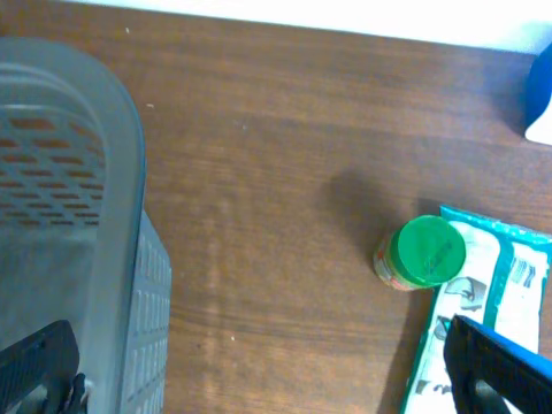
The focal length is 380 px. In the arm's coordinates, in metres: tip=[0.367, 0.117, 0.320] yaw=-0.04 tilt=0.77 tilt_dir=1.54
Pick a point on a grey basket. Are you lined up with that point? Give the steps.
Grey basket: pixel (28, 246)
Spot straight below the gripper: (263, 333)
Offset right in the image ≈ -0.264 m
Offset up in the image ≈ 0.088 m
Image right, in the arm's axes = (cos(yaw), sin(yaw)) = (cos(-0.04), sin(-0.04)) = (0.999, -0.040)
Image up, in the arm's axes = (-sin(yaw), cos(yaw)) = (0.040, 0.999)
Move = offset right × image right + offset up × image up = -0.264 × (0.999, -0.040) + 0.088 × (0.040, 0.999) = (-0.260, 0.098) m
New position = tip + move = (0.367, 0.117) + (-0.260, 0.098) = (0.107, 0.215) m
Length of the move = √((-0.260)² + 0.098²) = 0.278 m
Lined up (within 0.02 m)? 0.278 ≥ 0.02, so no
